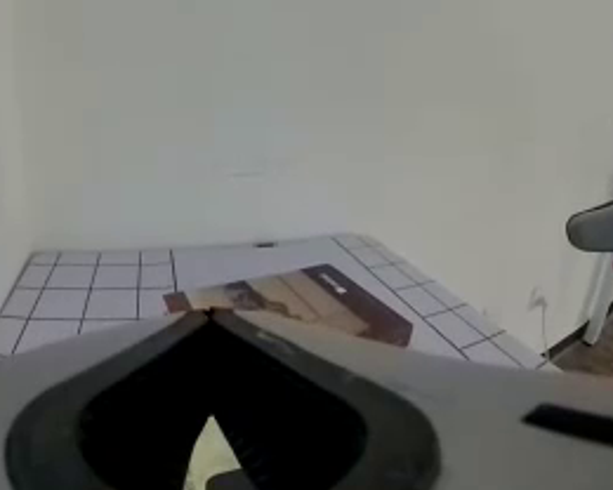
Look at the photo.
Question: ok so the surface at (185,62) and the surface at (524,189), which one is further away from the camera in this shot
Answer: The more distant is the surface at (524,189).

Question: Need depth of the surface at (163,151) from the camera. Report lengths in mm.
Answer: The surface at (163,151) sits about 502 mm away.

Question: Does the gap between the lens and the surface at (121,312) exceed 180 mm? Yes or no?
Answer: yes

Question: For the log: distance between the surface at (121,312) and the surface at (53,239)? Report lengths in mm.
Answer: 209 mm

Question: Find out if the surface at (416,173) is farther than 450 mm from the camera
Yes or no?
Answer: yes

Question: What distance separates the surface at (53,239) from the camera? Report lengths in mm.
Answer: 480 mm.

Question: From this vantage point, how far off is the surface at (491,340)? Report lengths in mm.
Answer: 451 mm.

